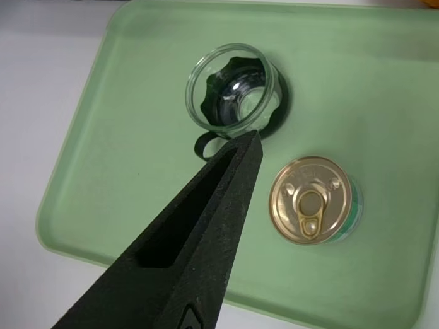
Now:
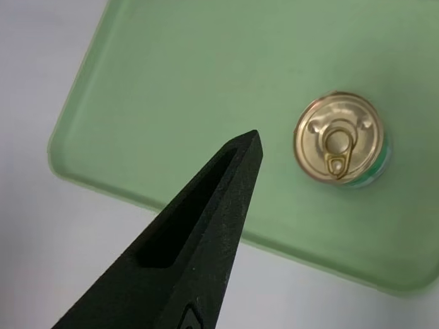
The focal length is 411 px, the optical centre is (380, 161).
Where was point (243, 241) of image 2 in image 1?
[229, 302]
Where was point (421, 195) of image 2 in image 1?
[394, 247]
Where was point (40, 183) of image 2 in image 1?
[30, 257]
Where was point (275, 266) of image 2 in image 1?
[261, 324]
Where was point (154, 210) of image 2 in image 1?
hidden
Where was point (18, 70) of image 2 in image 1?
[6, 146]
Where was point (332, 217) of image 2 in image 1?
[312, 273]
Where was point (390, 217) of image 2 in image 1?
[365, 269]
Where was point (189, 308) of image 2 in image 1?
on the gripper
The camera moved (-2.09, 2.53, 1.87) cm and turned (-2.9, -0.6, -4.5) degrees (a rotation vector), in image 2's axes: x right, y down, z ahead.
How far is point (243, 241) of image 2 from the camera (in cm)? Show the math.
Match in image 1: (229, 302)
Lens distortion: small
Without the rotation = (229, 302) rotated by (2.9, 0.6, 4.5) degrees = (227, 267)
Shift in y = 267 - 241 = 26 px
Pixels from centre = 267 - 161 = 106 px
Depth = (focal length · move down - pixels from centre · move ahead) / shift = (411 · 2.53 - 106 · 1.87) / 26 = (1039.83 - 198.22) / 26 = 841.61 / 26 = 32.4 cm
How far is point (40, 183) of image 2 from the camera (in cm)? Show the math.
Match in image 1: (30, 257)
Lens distortion: too large to triangulate
Depth by eye ≈ 38.2 cm
